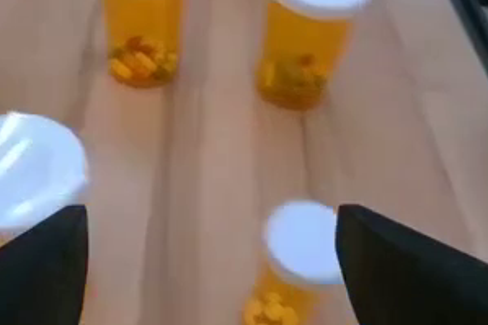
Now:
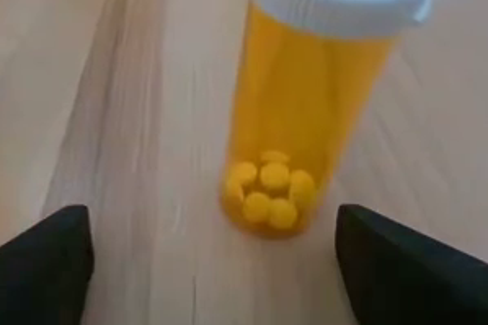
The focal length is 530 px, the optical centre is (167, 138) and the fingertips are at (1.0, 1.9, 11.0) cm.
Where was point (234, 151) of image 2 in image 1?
[250, 292]
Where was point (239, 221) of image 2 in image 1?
out of view
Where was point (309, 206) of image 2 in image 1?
out of view
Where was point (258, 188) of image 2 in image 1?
[264, 320]
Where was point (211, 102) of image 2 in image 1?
[232, 250]
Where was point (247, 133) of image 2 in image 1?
[258, 281]
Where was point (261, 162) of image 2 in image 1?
[266, 301]
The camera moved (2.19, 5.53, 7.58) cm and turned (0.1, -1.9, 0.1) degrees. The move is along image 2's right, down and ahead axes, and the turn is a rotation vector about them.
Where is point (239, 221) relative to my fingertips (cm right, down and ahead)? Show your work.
In image 1: out of view, so can't triangulate
Depth ≈ 11.3 cm
Right of the camera = (x - centre x) * depth / focal length = (239 - 167) * 11.3 / 530 = 1.5 cm
Down from the camera = (y - centre y) * depth / focal length = (221 - 138) * 11.3 / 530 = 1.8 cm
Offset = (right, down, depth) - fingertips = (1.5, 1.8, 11.3) - (1.0, 1.9, 11.0) = (0.5, -0.1, 0.3) cm
Would the fingertips close on that exact spot? yes
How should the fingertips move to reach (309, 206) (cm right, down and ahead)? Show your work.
In image 1: out of view, so can't triangulate
Depth ≈ 10.7 cm
Right of the camera = (x - centre x) * depth / focal length = (309 - 167) * 10.7 / 530 = 2.9 cm
Down from the camera = (y - centre y) * depth / focal length = (206 - 138) * 10.7 / 530 = 1.4 cm
Offset = (right, down, depth) - fingertips = (2.9, 1.4, 10.7) - (1.0, 1.9, 11.0) = (1.9, -0.5, -0.3) cm
Would the fingertips close on that exact spot? yes
